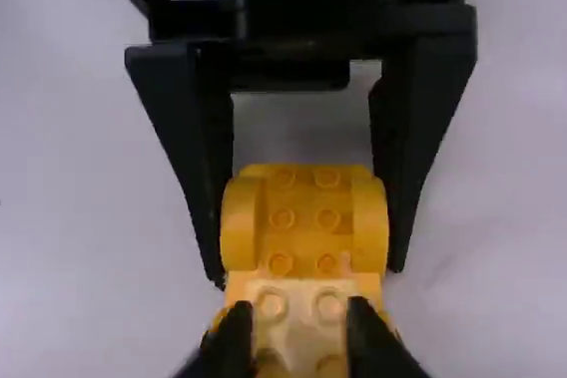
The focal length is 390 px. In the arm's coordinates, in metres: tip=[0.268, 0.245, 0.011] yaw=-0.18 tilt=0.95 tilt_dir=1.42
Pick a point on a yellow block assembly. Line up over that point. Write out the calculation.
Yellow block assembly: at (305, 231)
Where the gripper would land: (304, 326)
Error right in the picture ≈ 0.000 m
Error up in the picture ≈ 0.028 m
Picture right, in the arm's axes = (cos(yaw), sin(yaw)) = (cos(-0.18), sin(-0.18)) = (0.984, -0.179)
Picture up, in the arm's axes = (-sin(yaw), cos(yaw)) = (0.179, 0.984)
Move = error right * picture right + error up * picture up = 0.000 * (0.984, -0.179) + 0.028 * (0.179, 0.984) = (0.005, 0.028) m
Goal = tip + move = (0.268, 0.245) + (0.005, 0.028) = (0.273, 0.273) m
Distance to move = sqrt(0.005^2 + 0.028^2) = 0.028 m
Lined up already (within 0.02 m)? 0.028 >= 0.02, so no
